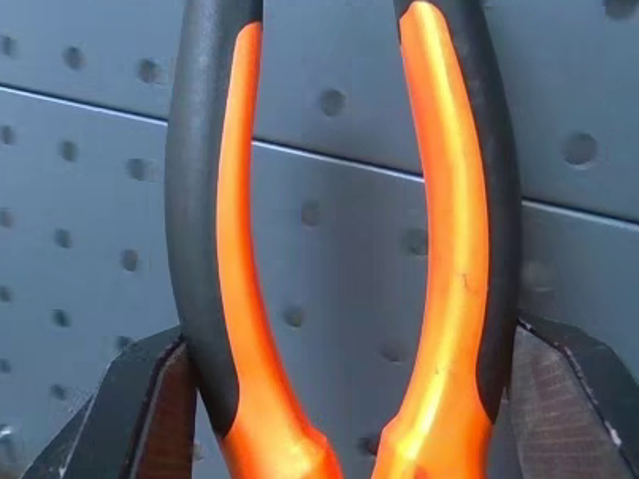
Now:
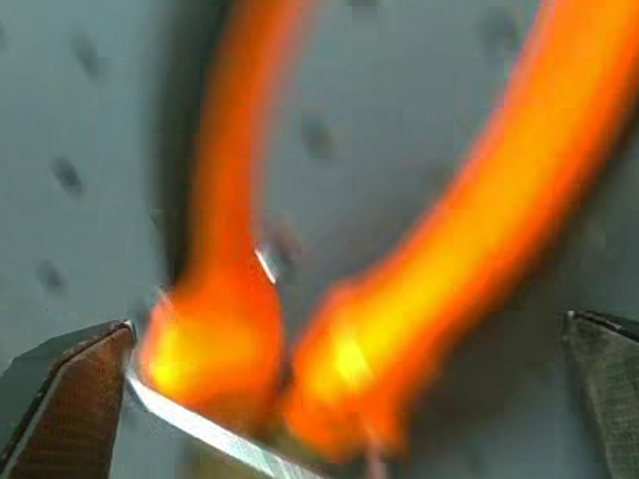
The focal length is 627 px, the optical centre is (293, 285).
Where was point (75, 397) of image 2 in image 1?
on the gripper
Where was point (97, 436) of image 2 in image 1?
on the gripper
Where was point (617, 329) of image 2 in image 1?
on the gripper
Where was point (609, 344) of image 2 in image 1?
on the gripper
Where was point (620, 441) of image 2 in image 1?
on the gripper
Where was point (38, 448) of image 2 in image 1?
on the gripper
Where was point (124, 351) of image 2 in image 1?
on the gripper
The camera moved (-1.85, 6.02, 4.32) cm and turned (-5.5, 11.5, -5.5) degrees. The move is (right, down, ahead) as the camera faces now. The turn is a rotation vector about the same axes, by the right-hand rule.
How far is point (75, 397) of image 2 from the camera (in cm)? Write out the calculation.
Match in image 1: it moves with the camera, so can't triangulate
Depth ≈ 8.0 cm
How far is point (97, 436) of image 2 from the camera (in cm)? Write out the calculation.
Match in image 1: it moves with the camera, so can't triangulate
Depth ≈ 8.7 cm
